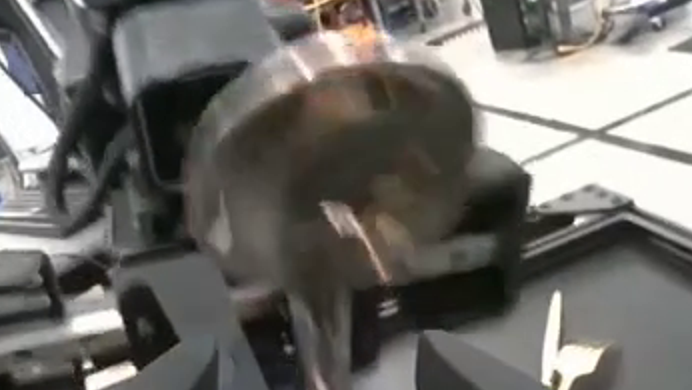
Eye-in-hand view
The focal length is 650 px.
From pixel (569, 167), how far is pixel (131, 321) in meters? -> Roughly 2.80 meters.
How far do you reckon pixel (651, 13) is from pixel (581, 59) in meters? -> Roughly 0.50 meters.
Tell me how far it is between pixel (599, 145) and pixel (617, 313). Use meters. -> Roughly 2.64 meters.
Tell me if pixel (599, 145) is nearer to the camera than 5 meters. -> Yep.
Which is at a greater distance from the camera, pixel (651, 13) or pixel (215, 333)? -> Pixel (651, 13).
